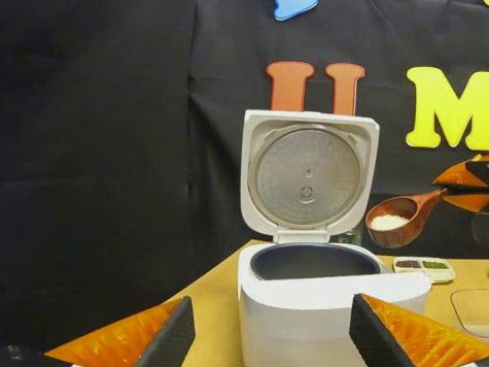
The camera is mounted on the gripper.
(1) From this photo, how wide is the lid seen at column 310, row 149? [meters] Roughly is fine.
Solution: Looks like 0.22 m.
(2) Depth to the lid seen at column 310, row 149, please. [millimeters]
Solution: Roughly 524 mm.
